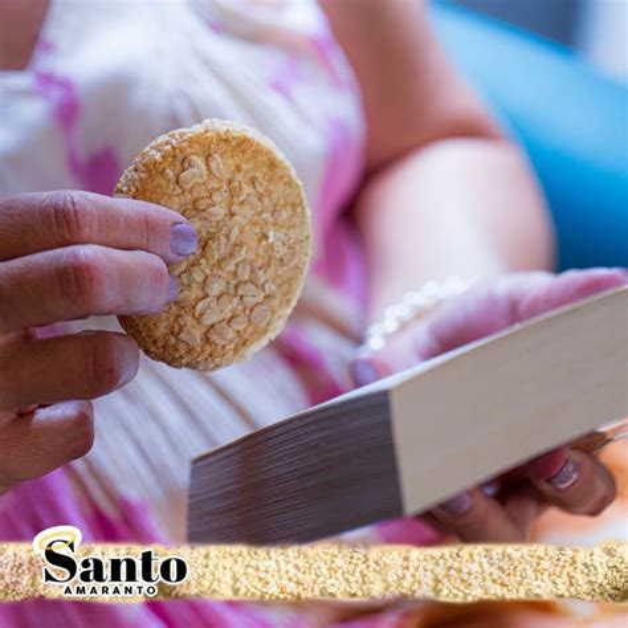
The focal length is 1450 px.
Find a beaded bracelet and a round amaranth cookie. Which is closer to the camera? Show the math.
Beaded bracelet: at (414, 309), depth ≈ 64.6 cm
Round amaranth cookie: at (229, 243), depth ≈ 49.0 cm
Compare the depths: 49.0 < 64.6
Closer: round amaranth cookie
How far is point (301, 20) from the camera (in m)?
0.627
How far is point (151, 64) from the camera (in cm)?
54.8
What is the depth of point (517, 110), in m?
0.847
